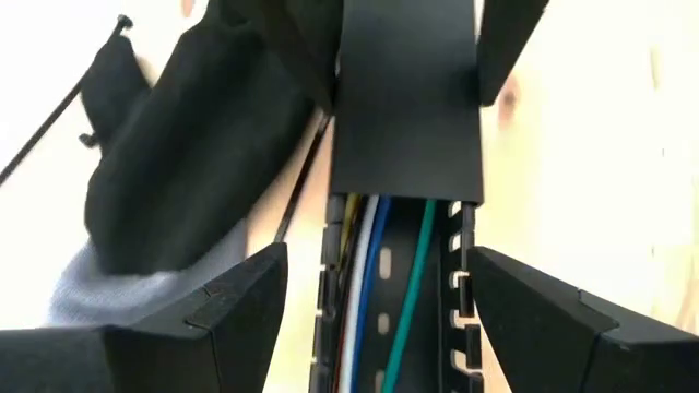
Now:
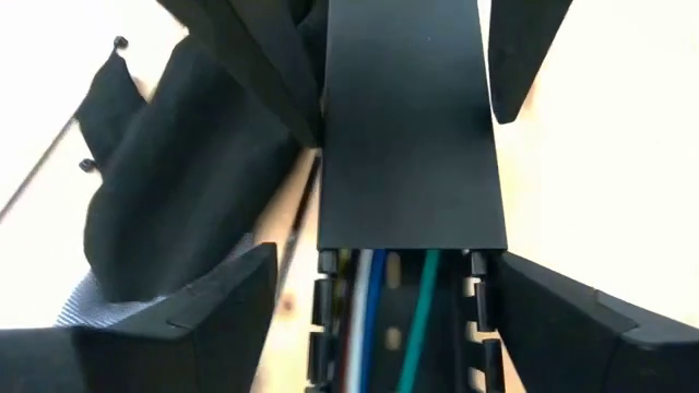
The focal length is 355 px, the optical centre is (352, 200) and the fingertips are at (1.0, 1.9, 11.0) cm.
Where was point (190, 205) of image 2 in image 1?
[190, 188]
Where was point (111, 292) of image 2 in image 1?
[109, 265]
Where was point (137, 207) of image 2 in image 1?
[138, 187]
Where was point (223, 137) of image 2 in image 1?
[226, 122]
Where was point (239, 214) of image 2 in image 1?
[238, 197]
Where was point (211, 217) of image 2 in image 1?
[211, 200]
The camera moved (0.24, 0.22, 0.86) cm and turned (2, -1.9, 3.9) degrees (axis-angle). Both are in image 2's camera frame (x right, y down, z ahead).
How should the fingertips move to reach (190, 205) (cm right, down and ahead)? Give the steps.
Match in image 1: (190, 188)
Lens distortion: small
With the camera's turn undone = (190, 188) rotated by (-2, 1.9, -3.9) degrees = (204, 211)
Disparity in x = 204 - 190 = 14 px
Pixels from centre = 204 - 352 = -148 px
Depth = (focal length · move right - pixels from centre · move ahead) / disparity = (355 · 0.24 - (-148) · 0.86) / 14 = (85.2 - (-127.28)) / 14 = 212.48 / 14 = 15.2 cm
Right of the camera = (x - centre x) · depth / focal length = (190 - 352) · 15.2 / 355 = -6.9 cm
Down from the camera = (y - centre y) · depth / focal length = (205 - 200) · 15.2 / 355 = 0.2 cm
From the fingertips = (right, down, depth) - fingertips = (-6.9, 0.2, 15.2) - (1.0, 1.9, 11.0) = (-7.9, -1.7, 4.2) cm
Between the fingers? no
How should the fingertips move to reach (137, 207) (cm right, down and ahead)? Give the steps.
Match in image 1: (138, 187)
Lens distortion: small
With the camera's turn undone = (138, 187) rotated by (-2, 1.9, -3.9) degrees = (154, 213)
Disparity in x = 154 - 137 = 17 px
Pixels from centre = 154 - 352 = -198 px
Depth = (focal length · move right - pixels from centre · move ahead) / disparity = (355 · 0.24 - (-198) · 0.86) / 17 = (85.2 - (-170.28)) / 17 = 255.48 / 17 = 15.0 cm
Right of the camera = (x - centre x) · depth / focal length = (137 - 352) · 15.0 / 355 = -9.1 cm
Down from the camera = (y - centre y) · depth / focal length = (207 - 200) · 15.0 / 355 = 0.3 cm
From the fingertips = (right, down, depth) - fingertips = (-9.1, 0.3, 15.0) - (1.0, 1.9, 11.0) = (-10.1, -1.6, 4.0) cm
Between the fingers? no
